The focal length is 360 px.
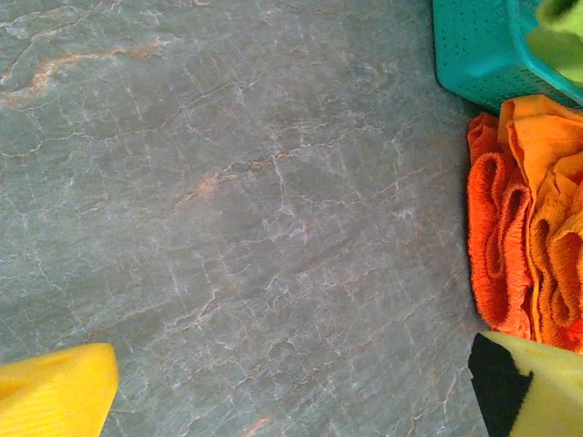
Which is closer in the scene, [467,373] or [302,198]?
[302,198]

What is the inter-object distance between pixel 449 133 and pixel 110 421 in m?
0.421

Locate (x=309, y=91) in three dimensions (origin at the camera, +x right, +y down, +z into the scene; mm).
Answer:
(19, -111, 311)

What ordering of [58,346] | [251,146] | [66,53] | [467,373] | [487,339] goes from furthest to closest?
[467,373], [251,146], [66,53], [58,346], [487,339]

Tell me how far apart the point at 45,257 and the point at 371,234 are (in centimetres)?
24.8

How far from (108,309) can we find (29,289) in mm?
41

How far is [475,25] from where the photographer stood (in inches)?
14.11

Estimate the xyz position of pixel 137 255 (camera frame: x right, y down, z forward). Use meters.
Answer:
(-0.092, 0.022, 0.219)

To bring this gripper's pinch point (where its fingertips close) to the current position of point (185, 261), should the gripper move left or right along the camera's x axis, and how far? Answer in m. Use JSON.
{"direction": "left", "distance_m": 0.068}

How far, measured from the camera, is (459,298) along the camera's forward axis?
15.10 inches

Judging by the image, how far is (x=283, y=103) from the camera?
29.5 cm

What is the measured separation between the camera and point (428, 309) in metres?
0.355

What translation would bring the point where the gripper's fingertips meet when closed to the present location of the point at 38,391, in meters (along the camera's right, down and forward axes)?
(-0.048, -0.002, -0.026)

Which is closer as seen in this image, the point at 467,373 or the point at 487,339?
the point at 487,339

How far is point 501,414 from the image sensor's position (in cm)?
8.1

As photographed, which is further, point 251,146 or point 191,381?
point 251,146

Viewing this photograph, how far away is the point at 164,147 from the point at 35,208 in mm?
82

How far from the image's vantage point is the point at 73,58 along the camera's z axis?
0.215 metres

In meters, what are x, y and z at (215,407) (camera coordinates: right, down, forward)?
(-0.047, 0.122, 0.232)

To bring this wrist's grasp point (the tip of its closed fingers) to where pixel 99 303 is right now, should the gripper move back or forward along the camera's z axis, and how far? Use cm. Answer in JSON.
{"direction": "forward", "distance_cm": 11.2}

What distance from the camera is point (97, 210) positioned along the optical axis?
211 mm

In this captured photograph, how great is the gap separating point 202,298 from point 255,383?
0.236 feet

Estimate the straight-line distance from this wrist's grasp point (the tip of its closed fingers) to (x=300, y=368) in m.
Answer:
0.192

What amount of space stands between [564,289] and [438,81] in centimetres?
26.1

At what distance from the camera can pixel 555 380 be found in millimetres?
65

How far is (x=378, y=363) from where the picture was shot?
311 millimetres

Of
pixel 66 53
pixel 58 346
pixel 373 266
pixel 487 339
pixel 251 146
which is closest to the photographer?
pixel 487 339
